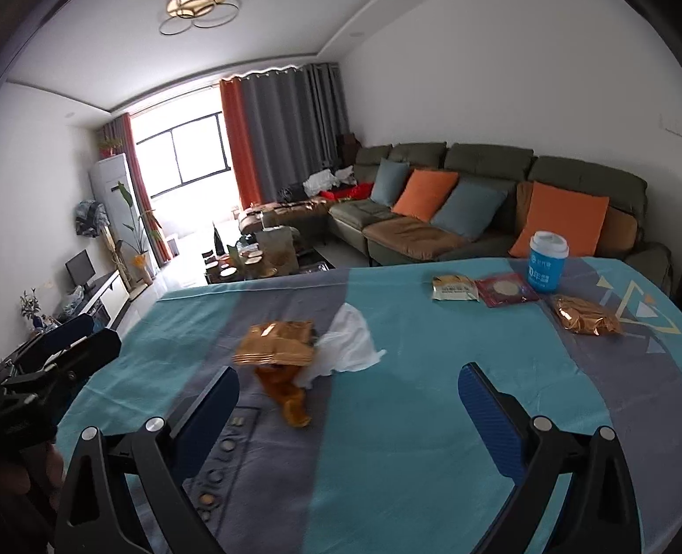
Which sits in front relative to the camera, the spot at (287, 305) or the spot at (297, 127)? Return JSON.

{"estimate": "spot at (287, 305)"}

Locate a gold foil wrapper with one point. Return JSON.

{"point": [277, 339]}

What's the camera's distance to the pale packet in inches? Return JSON.

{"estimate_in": 12.9}

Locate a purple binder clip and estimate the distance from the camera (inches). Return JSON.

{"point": null, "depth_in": null}

Where in the image do you see a crumpled white tissue, and how far from the camera (in inches)? Return JSON.

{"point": [350, 341], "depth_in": 9.1}

Next: depth of the spot at (432, 274) minus depth of the red packet near (506, 288). (in inches) Return JSON.

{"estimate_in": 2.4}

